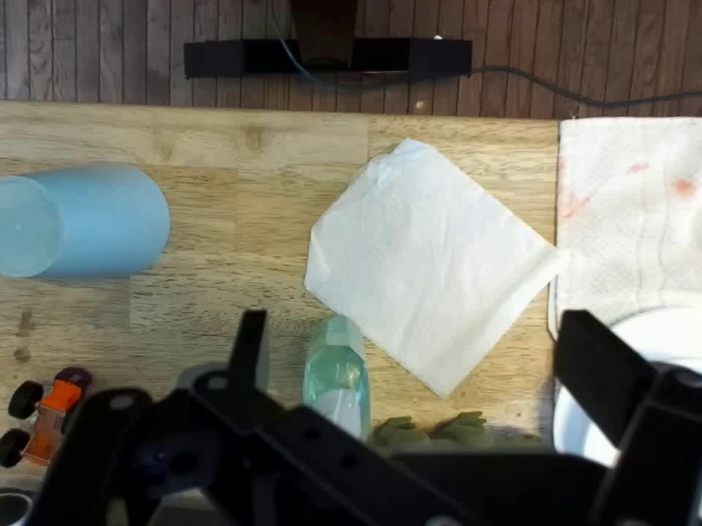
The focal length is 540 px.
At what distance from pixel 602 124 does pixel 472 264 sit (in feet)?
0.458

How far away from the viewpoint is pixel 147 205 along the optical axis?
1.220ft

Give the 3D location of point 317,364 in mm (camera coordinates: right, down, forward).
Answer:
(-21, 62, 325)

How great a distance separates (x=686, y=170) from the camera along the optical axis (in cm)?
41.8

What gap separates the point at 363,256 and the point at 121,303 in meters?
0.194

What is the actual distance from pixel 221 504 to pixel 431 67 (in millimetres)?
1238

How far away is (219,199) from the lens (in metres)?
0.409

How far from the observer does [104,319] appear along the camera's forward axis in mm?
411

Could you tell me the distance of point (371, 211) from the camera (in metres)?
0.414

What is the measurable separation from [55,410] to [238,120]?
0.825 feet

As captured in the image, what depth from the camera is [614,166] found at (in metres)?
0.418

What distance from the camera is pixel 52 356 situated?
0.411 m

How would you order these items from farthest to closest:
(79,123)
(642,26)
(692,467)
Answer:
(642,26) → (79,123) → (692,467)

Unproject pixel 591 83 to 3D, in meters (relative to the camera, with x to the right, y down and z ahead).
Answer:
(0.578, -0.435, 1.347)

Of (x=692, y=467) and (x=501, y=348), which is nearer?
(x=692, y=467)

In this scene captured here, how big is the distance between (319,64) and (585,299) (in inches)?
35.08

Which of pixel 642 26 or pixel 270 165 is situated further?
pixel 642 26

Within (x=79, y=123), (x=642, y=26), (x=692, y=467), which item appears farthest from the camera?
(x=642, y=26)

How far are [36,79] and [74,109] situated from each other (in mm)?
1139

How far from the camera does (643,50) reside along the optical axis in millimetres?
1339

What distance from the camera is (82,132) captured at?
0.399 meters

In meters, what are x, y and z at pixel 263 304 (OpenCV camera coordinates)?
(-0.069, 0.033, 0.418)

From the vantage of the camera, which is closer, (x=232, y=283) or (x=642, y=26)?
(x=232, y=283)
